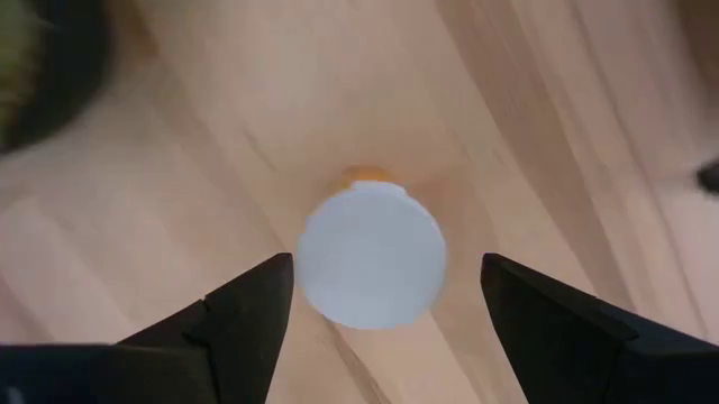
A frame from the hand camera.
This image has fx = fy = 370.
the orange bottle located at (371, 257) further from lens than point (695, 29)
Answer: No
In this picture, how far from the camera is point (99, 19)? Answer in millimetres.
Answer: Around 134 mm
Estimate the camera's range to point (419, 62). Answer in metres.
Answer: Around 0.157 m
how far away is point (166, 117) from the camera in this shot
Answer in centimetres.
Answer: Around 16.3 cm
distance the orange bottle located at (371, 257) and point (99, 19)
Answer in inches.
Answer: Around 5.3 in
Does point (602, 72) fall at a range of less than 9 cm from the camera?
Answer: No
